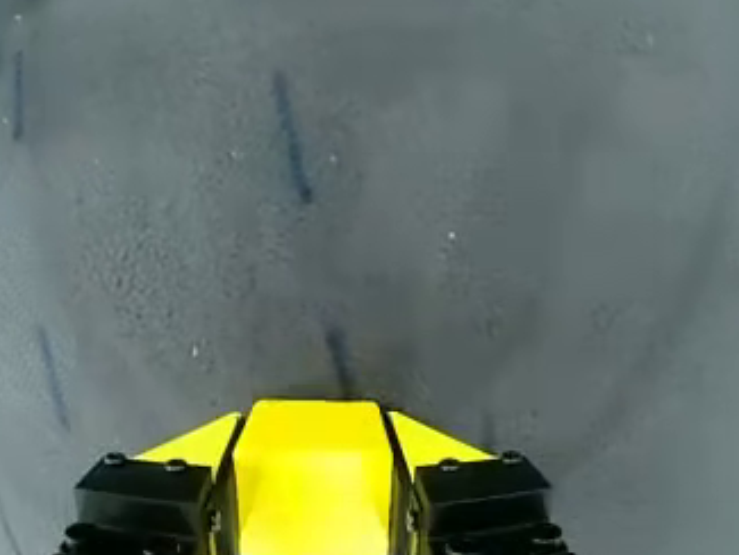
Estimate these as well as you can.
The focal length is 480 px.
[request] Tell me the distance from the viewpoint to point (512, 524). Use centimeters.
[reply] ~7 centimeters
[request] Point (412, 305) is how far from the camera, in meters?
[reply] ~0.11 meters
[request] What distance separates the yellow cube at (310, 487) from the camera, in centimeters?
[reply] ~8 centimeters
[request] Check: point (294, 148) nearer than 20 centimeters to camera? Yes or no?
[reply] yes
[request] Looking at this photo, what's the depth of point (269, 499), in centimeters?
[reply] ~8 centimeters
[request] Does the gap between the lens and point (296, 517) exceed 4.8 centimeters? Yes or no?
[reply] yes
